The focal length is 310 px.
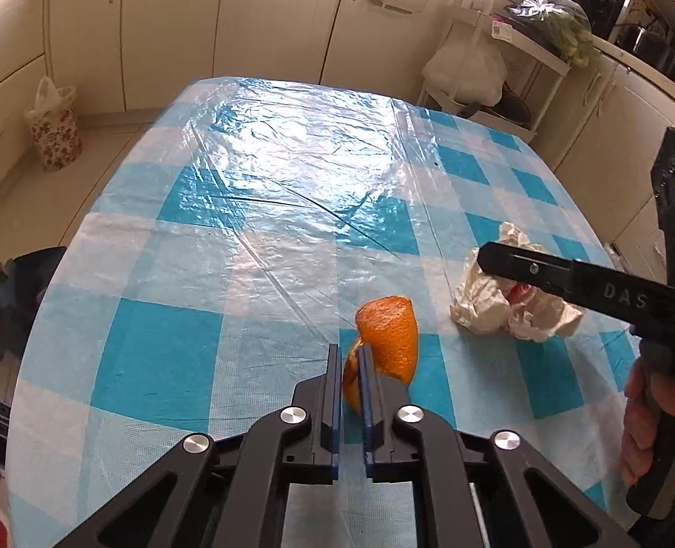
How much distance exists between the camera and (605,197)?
61.9 centimetres

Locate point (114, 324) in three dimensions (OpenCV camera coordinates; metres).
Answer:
(-0.107, 0.024, 0.120)

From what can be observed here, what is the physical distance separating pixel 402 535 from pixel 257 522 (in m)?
0.093

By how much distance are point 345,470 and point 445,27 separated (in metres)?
1.117

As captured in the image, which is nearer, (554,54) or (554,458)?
(554,458)

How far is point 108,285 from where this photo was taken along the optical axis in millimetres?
130

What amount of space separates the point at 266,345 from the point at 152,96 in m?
1.198

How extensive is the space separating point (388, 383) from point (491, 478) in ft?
0.147

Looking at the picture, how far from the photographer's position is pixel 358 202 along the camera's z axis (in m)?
0.213

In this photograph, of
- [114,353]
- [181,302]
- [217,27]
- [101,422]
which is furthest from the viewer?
[217,27]

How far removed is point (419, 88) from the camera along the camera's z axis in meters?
0.920

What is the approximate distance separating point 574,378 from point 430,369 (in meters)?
0.118

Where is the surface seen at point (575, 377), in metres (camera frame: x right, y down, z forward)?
(0.164, 0.071, 0.161)

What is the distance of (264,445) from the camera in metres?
0.061

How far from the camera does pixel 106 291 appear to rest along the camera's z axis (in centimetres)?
12.8

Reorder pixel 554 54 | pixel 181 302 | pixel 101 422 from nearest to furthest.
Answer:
pixel 101 422, pixel 181 302, pixel 554 54

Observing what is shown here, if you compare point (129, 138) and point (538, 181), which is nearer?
point (538, 181)

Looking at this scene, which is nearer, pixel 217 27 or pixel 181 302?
pixel 181 302

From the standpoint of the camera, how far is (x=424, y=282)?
0.597 feet

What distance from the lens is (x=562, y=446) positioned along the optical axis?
5.02 inches

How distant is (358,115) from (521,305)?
26.1 centimetres

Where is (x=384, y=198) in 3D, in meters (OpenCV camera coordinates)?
(0.034, -0.055, 0.223)

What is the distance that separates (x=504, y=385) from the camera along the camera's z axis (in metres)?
0.149
